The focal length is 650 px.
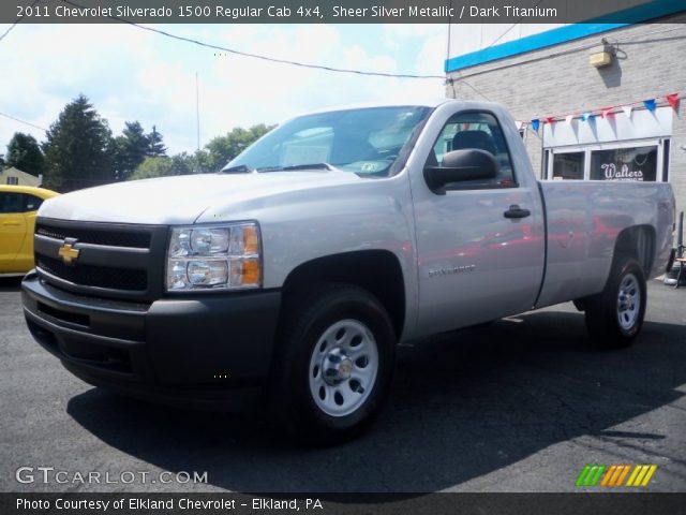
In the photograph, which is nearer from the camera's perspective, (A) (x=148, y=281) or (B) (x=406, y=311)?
(A) (x=148, y=281)

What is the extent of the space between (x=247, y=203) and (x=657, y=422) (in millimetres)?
2873

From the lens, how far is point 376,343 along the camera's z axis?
3723 millimetres

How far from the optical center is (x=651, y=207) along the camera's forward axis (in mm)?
6227

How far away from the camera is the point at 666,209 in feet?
21.5

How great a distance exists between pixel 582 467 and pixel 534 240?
1841 millimetres

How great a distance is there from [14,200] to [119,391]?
744 centimetres

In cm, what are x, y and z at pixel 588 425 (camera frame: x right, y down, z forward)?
(150, 102, 397)

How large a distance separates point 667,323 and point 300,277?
5.53 m

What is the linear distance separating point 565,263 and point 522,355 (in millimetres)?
1051

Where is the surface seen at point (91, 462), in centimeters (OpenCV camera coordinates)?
(-126, 103, 327)

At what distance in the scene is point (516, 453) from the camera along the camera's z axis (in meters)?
3.52

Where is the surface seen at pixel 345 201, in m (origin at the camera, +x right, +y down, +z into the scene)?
(0.01, -0.31, 3.57)

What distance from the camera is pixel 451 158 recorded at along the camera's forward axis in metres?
4.03

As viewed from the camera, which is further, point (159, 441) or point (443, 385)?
point (443, 385)

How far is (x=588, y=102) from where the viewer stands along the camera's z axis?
13953mm

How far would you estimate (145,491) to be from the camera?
2.99 meters

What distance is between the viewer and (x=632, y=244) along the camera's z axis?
6.13 metres

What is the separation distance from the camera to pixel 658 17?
12.5m

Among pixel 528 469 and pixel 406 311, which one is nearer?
pixel 528 469

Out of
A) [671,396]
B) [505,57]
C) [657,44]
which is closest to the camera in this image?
[671,396]

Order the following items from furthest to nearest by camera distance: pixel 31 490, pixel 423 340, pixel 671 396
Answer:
1. pixel 423 340
2. pixel 671 396
3. pixel 31 490

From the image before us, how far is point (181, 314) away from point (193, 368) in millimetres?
264
